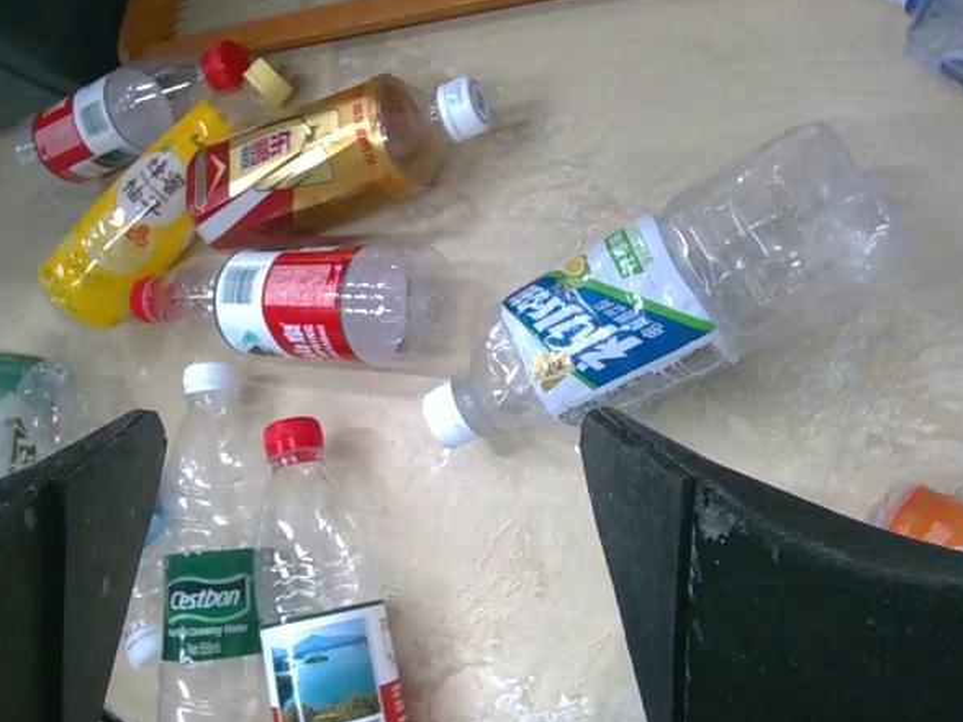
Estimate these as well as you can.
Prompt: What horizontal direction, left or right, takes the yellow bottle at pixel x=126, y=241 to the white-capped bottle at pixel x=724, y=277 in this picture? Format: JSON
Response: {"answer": "right"}

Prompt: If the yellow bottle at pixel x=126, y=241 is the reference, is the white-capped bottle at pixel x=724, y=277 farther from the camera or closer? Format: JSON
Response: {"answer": "closer"}

